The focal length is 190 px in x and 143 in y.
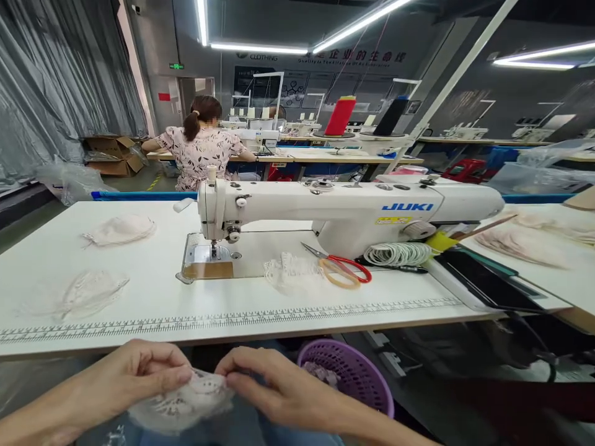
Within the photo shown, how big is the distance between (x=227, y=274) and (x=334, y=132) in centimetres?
55.0

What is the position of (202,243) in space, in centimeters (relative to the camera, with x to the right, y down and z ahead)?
(-22.3, 6.6, 42.6)

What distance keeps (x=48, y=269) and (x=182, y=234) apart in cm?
27.2

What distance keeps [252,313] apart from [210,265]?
0.142 m

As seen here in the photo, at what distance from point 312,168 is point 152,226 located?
1.840 meters

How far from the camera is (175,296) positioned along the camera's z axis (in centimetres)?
28.9

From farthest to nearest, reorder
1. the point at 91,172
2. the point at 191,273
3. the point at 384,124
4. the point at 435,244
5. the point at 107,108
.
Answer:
the point at 107,108
the point at 91,172
the point at 384,124
the point at 435,244
the point at 191,273

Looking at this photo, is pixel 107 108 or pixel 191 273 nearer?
pixel 191 273

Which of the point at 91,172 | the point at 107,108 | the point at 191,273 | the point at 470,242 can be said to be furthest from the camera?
the point at 107,108

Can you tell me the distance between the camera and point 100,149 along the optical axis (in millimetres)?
1842

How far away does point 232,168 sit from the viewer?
163.4 centimetres

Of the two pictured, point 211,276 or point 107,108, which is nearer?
point 211,276

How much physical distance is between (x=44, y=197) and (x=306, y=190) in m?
2.620

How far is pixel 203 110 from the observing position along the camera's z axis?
905 mm

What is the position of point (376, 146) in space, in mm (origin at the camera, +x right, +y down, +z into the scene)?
(634, -876, 1969)

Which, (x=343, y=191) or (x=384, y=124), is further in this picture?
(x=384, y=124)

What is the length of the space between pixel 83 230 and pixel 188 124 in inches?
34.67

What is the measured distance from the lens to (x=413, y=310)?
42.7 cm

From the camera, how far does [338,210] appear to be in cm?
37.7

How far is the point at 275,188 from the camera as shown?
1.048 ft

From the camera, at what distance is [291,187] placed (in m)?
0.334

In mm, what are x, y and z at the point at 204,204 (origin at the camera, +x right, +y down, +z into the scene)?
(-140, -39, 273)

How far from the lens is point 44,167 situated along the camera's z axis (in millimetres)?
1160
